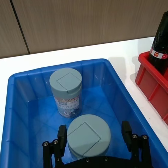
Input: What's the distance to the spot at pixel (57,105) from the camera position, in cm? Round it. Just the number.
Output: 23
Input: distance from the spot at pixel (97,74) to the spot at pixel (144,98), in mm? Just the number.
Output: 114
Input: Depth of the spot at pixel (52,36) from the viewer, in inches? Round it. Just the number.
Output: 15
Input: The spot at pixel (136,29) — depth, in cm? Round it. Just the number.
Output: 43
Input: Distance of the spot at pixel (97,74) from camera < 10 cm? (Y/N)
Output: N
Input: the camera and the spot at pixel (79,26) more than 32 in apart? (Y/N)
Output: N
